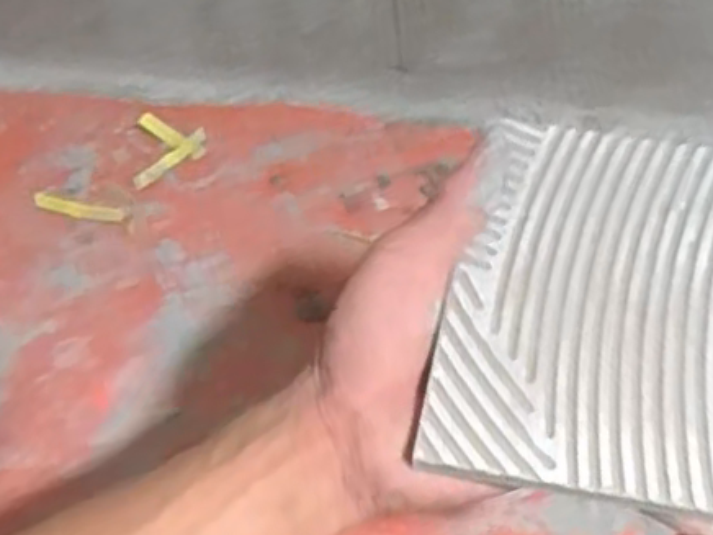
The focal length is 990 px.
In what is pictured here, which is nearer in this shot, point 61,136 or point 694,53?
point 694,53

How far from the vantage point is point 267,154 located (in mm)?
826

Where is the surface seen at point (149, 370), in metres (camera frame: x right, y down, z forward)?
(-0.148, 0.074, 0.733)

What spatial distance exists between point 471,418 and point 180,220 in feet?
1.683

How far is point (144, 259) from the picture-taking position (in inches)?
30.53

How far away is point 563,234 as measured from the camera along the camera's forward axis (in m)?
0.359

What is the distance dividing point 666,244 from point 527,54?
1.387 ft

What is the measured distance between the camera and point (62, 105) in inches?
33.91

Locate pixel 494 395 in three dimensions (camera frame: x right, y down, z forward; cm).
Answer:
(4.5, 4.2, 32.2)

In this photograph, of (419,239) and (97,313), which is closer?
(419,239)

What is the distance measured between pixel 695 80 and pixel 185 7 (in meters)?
0.403

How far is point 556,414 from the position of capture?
319 mm

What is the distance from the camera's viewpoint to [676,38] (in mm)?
705

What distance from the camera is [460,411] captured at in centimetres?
32.0

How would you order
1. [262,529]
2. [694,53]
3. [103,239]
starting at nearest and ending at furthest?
[262,529] → [694,53] → [103,239]

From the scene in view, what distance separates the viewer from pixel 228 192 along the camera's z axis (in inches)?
31.63

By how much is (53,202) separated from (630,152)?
22.13 inches

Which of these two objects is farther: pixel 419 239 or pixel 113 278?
pixel 113 278

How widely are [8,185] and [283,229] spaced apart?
23.7cm

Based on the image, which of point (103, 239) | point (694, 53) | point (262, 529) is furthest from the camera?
point (103, 239)

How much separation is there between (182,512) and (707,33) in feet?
1.785

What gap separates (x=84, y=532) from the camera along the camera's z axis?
32.2cm

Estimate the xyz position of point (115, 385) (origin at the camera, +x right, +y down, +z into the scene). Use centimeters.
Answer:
(-17.2, 8.4, 73.2)
